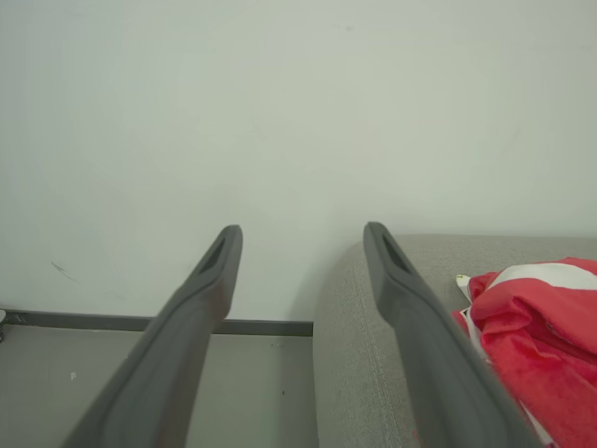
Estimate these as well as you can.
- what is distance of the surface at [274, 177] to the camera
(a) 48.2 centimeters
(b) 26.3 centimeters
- a
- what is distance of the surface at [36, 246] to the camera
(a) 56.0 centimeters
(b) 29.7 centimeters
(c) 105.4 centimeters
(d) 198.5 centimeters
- a
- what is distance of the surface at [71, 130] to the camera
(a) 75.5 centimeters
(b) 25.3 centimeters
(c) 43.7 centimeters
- c
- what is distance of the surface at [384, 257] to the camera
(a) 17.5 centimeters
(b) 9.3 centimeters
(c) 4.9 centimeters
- b
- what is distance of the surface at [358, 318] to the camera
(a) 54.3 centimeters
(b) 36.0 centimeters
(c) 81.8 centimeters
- b
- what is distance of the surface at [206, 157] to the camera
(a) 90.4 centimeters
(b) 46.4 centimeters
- b
